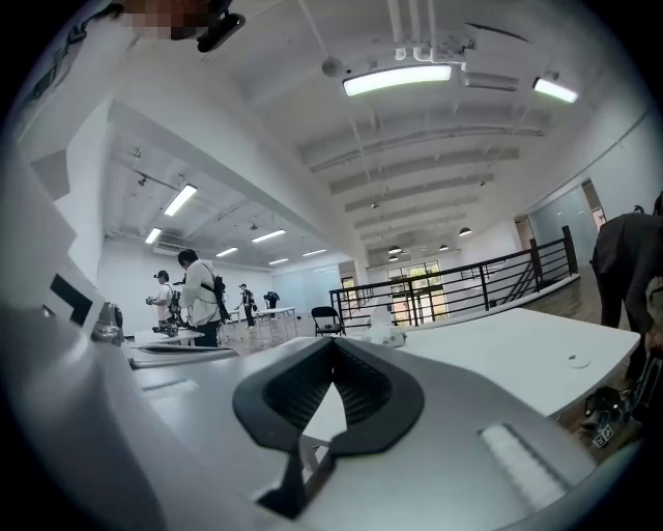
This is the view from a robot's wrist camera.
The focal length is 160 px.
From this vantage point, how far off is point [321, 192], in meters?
3.257 m
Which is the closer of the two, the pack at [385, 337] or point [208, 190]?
The pack at [385, 337]
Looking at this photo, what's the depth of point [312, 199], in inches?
107.7 in
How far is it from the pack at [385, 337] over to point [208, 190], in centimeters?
407.3 cm
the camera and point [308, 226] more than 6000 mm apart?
No
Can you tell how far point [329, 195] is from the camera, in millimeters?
3774 mm
